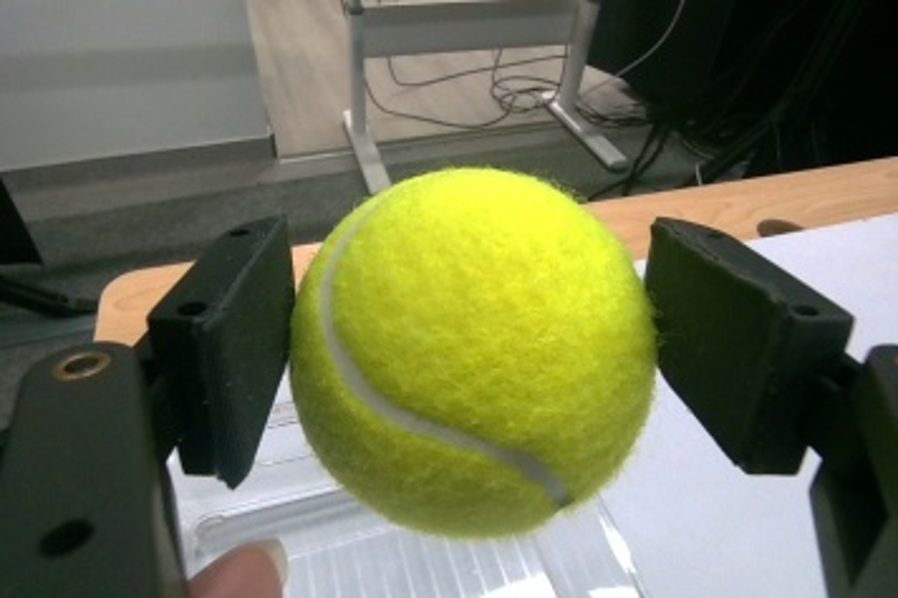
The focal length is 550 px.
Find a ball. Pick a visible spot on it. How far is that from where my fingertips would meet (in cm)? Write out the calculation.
Where the fingertips would meet: at (457, 279), depth ≈ 10.8 cm
Ball: at (472, 349), depth ≈ 6.7 cm
Forward = object depth - fingertip depth = 6.7 - 10.8 = -4.1 cm
Right of the fingertips ≈ 0.0 cm
Down from the fingertips ≈ 1.0 cm
Straight-line distance = √(forward² + right² + down²) = √((-4.1)² + 0.0² + 1.0²) = 4.2 cm
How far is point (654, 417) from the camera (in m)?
0.300
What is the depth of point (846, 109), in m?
1.331
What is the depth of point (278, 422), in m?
0.284
